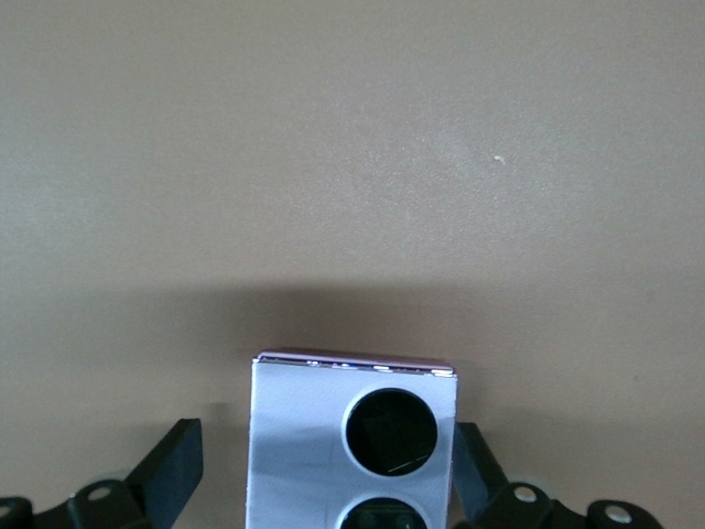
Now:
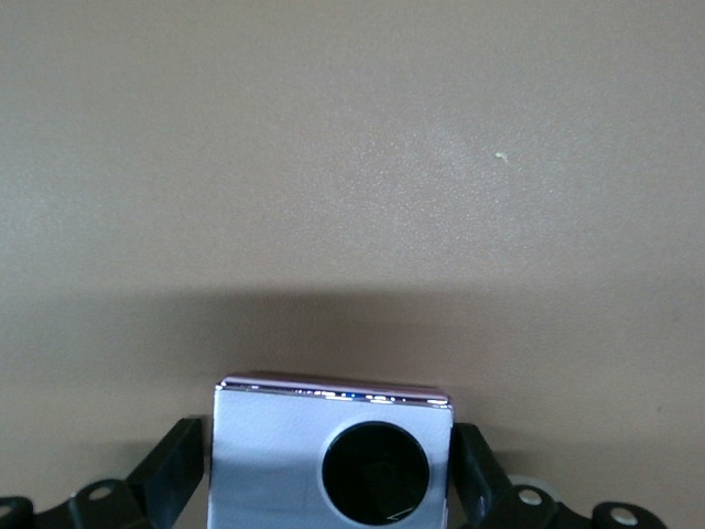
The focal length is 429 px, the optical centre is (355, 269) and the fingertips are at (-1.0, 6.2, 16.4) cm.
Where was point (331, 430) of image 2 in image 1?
[353, 396]
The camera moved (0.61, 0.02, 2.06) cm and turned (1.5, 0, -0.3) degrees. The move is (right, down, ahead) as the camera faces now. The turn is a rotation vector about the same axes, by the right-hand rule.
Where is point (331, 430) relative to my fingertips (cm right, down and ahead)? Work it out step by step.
In image 1: (353, 396)
Lens distortion: small
Corrected for the turn = (353, 396) rotated by (-1.5, 0, 0.3) degrees = (352, 408)
Parallax in y = 408 − 430 = -22 px
Pixels from centre = 408 − 269 = 139 px
Depth = (focal length × move down − pixels from centre × move ahead) ÷ parallax = (429 × 0.02 − 139 × 2.06) ÷ (-22) = (8.58 − 286.34) ÷ (-22) = -277.76 ÷ (-22) = 12.6 cm
Right of the camera = (x − centre x) × depth ÷ focal length = (331 − 355) × 12.6 ÷ 429 = -0.7 cm
Down from the camera = (y − centre y) × depth ÷ focal length = (430 − 269) × 12.6 ÷ 429 = 4.7 cm
From the fingertips = (right, down, depth) − fingertips = (-0.7, 4.7, 12.6) − (-1.0, 6.2, 16.4) = (0.3, -1.5, -3.8) cm
Would closing now pinch that exact spot? maybe
